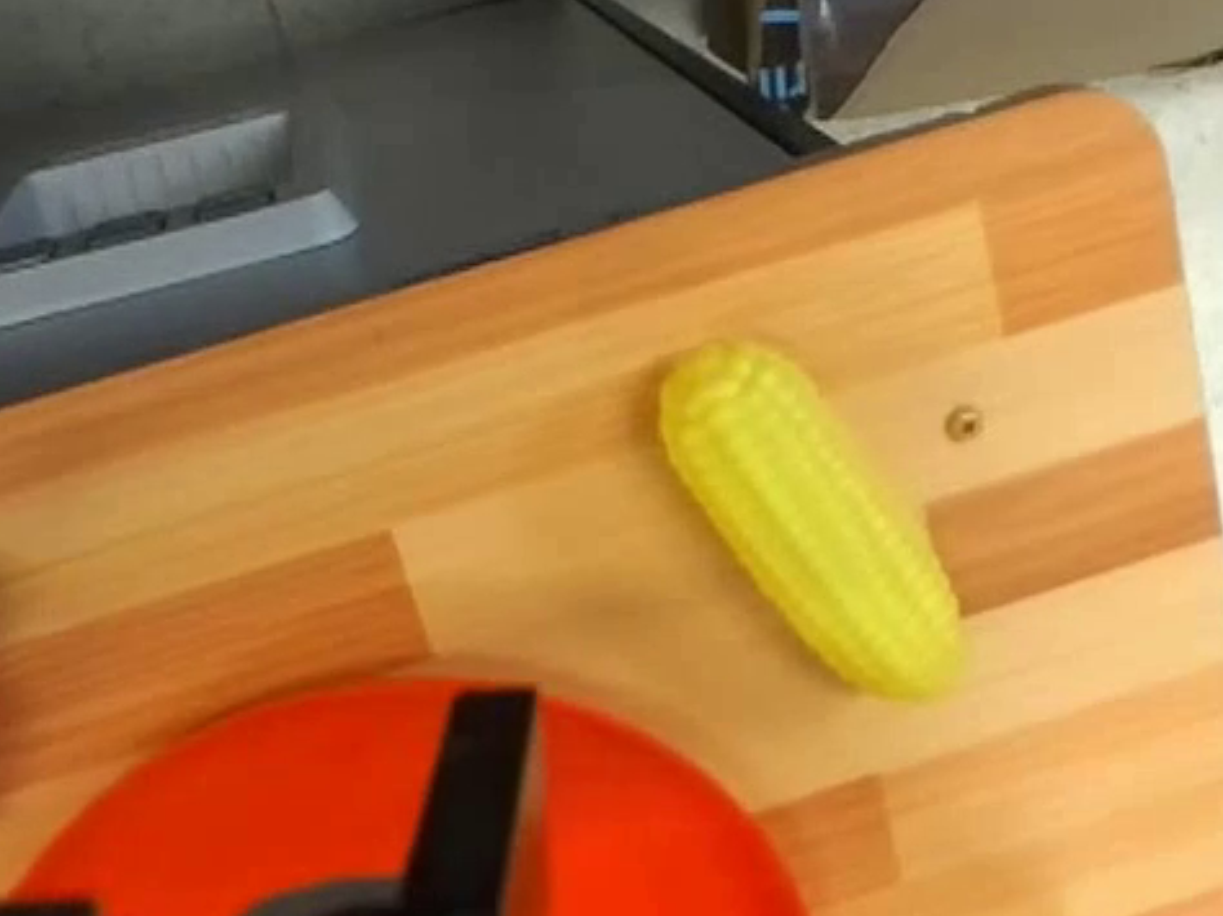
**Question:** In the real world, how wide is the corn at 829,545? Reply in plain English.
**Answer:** Close to 3.3 cm.

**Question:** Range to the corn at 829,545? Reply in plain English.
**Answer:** It's roughly 38.3 cm from the lens.

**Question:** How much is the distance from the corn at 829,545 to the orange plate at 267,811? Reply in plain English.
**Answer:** Looks like 12.5 cm.

